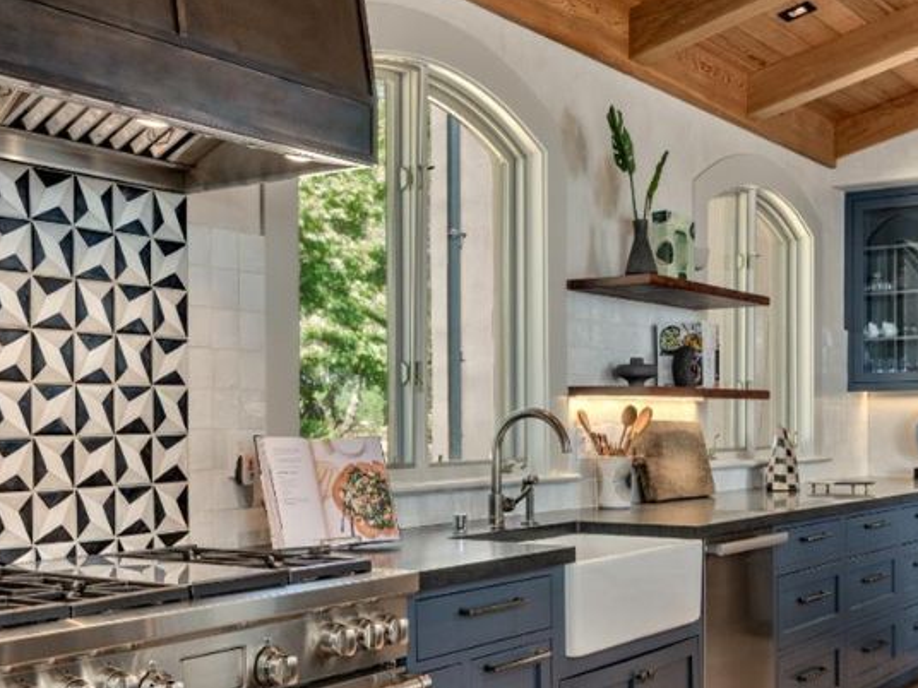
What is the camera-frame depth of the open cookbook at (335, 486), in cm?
323.4
